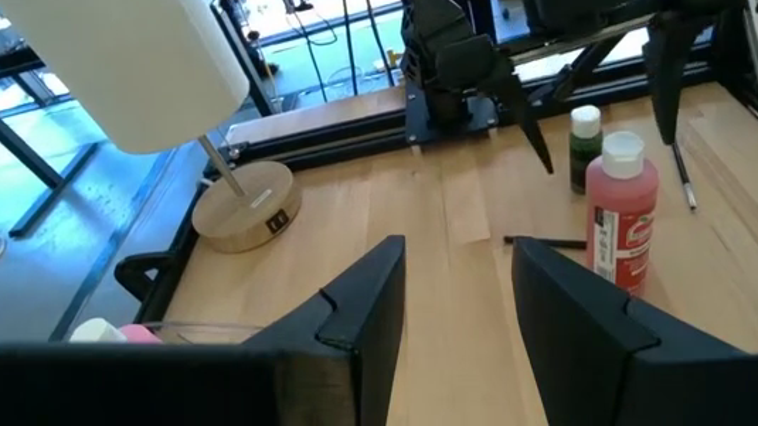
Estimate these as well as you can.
### Check whether the dark green bottle sits less than 0.2 m away from the jaw tips.
No

